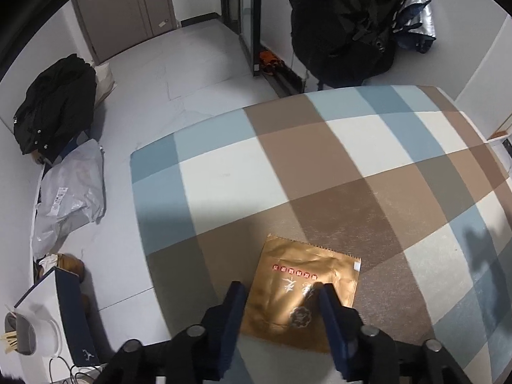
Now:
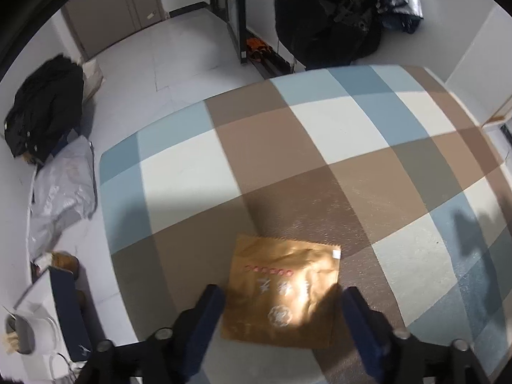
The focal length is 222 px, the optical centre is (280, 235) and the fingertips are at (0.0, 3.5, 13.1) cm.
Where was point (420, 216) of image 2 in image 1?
[441, 226]
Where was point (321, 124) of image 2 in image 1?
[355, 139]
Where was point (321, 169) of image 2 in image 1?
[358, 181]
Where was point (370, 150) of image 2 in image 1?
[398, 165]
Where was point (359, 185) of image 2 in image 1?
[391, 197]
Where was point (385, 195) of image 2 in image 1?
[412, 206]
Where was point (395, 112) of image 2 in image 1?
[416, 131]
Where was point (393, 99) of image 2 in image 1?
[413, 118]
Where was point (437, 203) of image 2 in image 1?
[455, 214]
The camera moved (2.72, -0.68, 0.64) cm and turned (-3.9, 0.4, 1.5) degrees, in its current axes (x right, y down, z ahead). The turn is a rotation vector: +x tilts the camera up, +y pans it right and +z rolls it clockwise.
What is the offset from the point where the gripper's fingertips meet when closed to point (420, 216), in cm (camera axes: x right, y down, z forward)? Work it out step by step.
Match in image 1: (441, 226)
Lens distortion: too large to triangulate
Estimated depth ≈ 14.1 cm
Right of the camera ≈ 10.4 cm
Down from the camera ≈ -1.4 cm
From the fingertips = (right, down, depth) - fingertips = (10.4, -1.4, 14.1) - (0.0, 3.5, 13.1) = (10.4, -4.9, 1.0) cm
Between the fingers? no
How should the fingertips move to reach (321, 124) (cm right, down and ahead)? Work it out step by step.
Match in image 1: (355, 139)
Lens distortion: too large to triangulate
Estimated depth ≈ 15.3 cm
Right of the camera ≈ 3.2 cm
Down from the camera ≈ -8.5 cm
From the fingertips = (right, down, depth) - fingertips = (3.2, -8.5, 15.3) - (0.0, 3.5, 13.1) = (3.2, -12.0, 2.2) cm
Between the fingers? no
